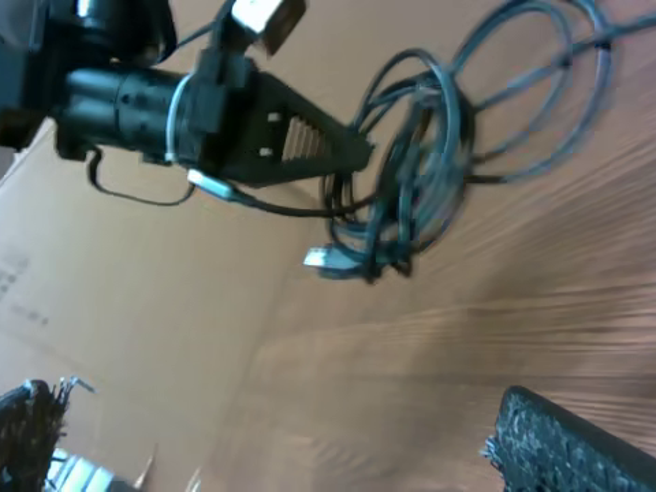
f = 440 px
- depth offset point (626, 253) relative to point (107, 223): -62.6 cm
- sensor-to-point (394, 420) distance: 45.9 cm
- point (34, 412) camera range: 7.7 cm
